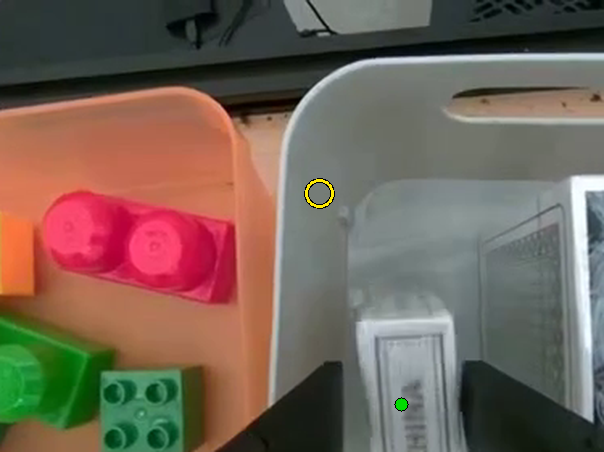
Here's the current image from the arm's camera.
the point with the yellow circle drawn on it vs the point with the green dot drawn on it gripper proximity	the point with the green dot drawn on it
